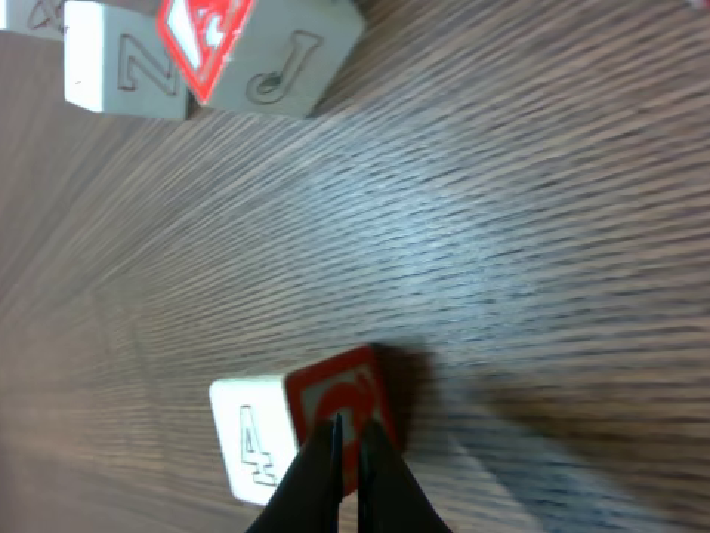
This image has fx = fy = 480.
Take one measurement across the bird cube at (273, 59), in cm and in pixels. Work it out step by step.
Actual size: about 3.9 cm
Endpoints: (173, 59), (343, 59)
Size in the image = 343 - 173 = 170 px
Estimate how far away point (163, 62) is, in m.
0.151
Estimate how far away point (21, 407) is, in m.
0.395
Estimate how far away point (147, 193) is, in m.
0.194
